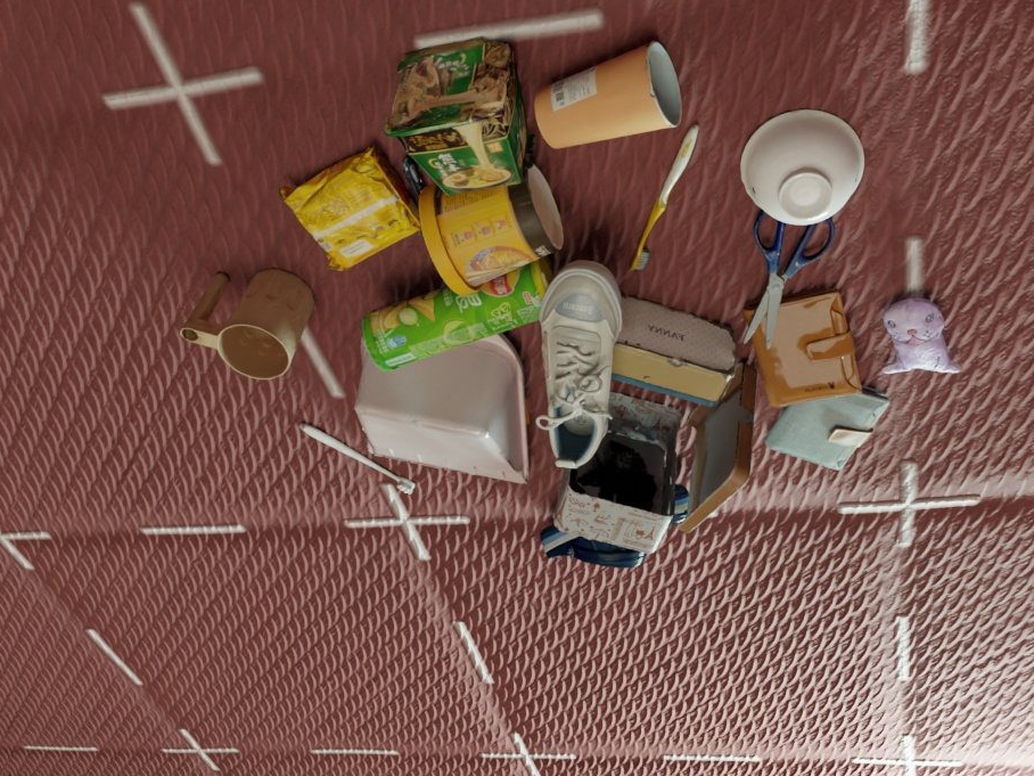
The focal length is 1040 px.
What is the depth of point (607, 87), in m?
0.930
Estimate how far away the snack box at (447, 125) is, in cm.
98.9
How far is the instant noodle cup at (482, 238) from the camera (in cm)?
106.0
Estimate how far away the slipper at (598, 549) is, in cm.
136.8
